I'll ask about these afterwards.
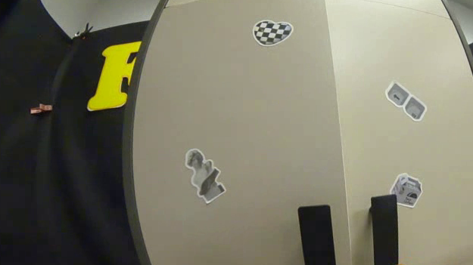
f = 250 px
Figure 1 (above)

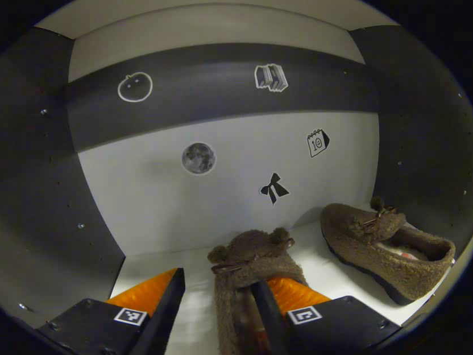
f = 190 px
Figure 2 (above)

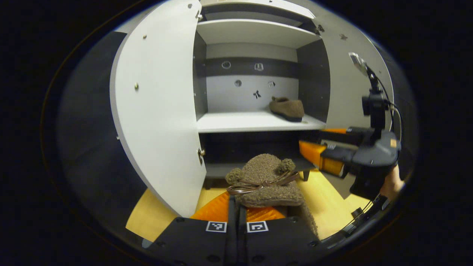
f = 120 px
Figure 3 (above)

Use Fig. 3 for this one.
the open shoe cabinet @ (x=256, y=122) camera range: 0.412 m
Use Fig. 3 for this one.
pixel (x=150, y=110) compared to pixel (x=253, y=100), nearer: pixel (x=150, y=110)
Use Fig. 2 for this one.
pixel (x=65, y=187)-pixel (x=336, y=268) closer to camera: pixel (x=65, y=187)
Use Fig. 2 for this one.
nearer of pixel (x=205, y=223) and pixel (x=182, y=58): pixel (x=182, y=58)
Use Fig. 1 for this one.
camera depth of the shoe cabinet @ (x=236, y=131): 0.259 m
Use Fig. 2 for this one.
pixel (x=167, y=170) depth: 0.212 m
